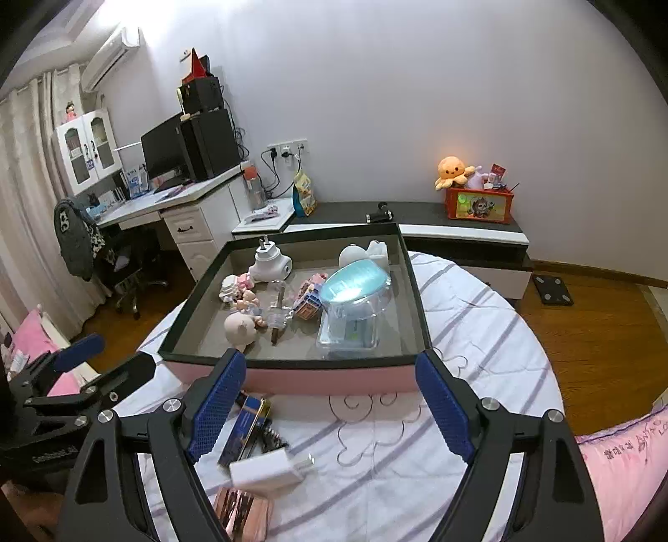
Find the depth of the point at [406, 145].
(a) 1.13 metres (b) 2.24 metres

(a)

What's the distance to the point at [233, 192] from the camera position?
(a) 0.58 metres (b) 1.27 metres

(b)

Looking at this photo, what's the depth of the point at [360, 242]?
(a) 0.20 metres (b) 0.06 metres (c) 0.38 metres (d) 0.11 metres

(c)

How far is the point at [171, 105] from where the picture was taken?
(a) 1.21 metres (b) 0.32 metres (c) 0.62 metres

(a)

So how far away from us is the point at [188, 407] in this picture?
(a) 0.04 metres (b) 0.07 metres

(b)

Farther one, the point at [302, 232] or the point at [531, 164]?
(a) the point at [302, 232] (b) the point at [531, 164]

(b)

